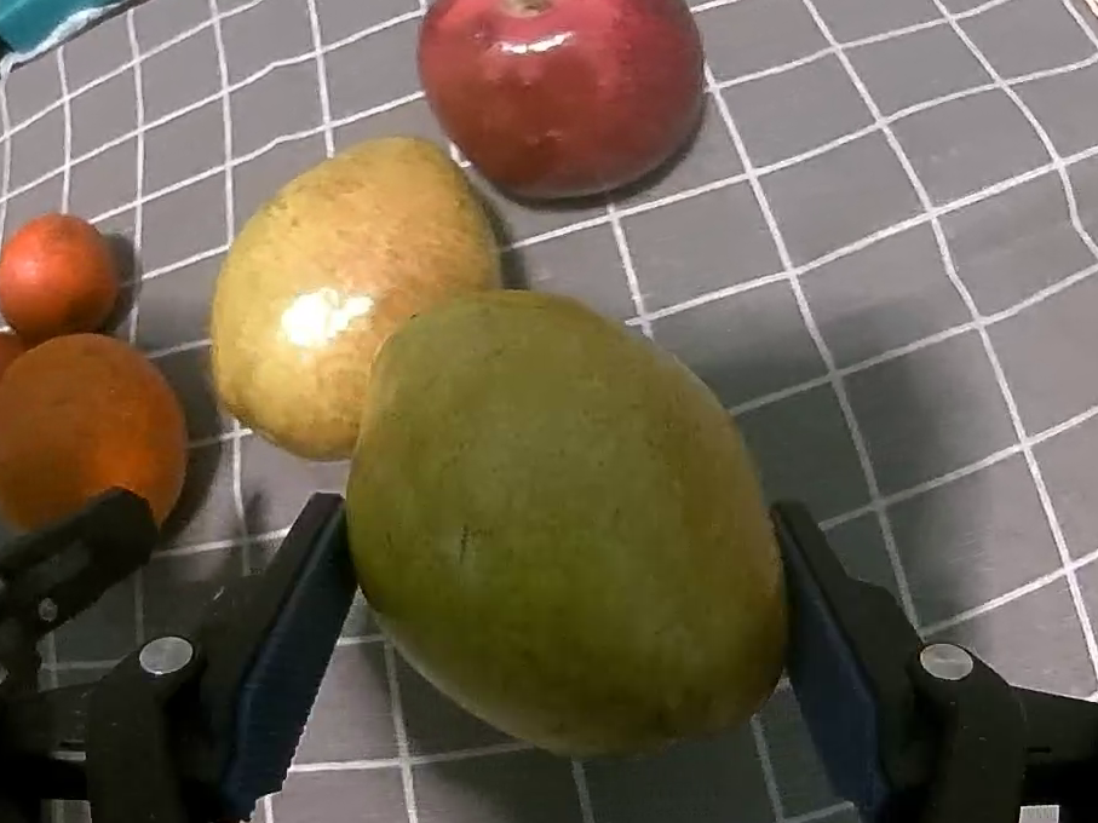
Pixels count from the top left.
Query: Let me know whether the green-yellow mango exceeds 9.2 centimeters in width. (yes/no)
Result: No.
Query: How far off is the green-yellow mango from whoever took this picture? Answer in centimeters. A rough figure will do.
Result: 8 centimeters.
